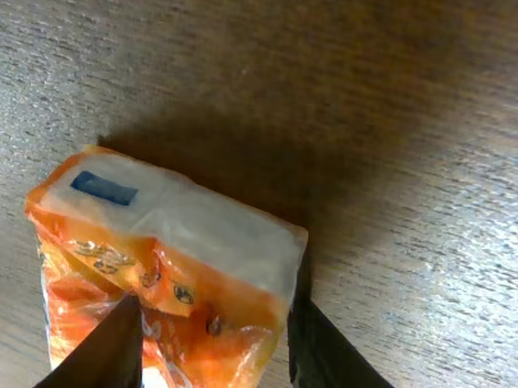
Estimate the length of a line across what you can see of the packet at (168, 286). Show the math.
True size ≈ 5.3 cm
Edge pixels: (42, 246), (284, 323)
Size in the image = √((284 − 42)² + (323 − 246)²) = 254 px
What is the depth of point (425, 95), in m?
0.065
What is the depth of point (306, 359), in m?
0.076
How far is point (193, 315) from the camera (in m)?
0.082
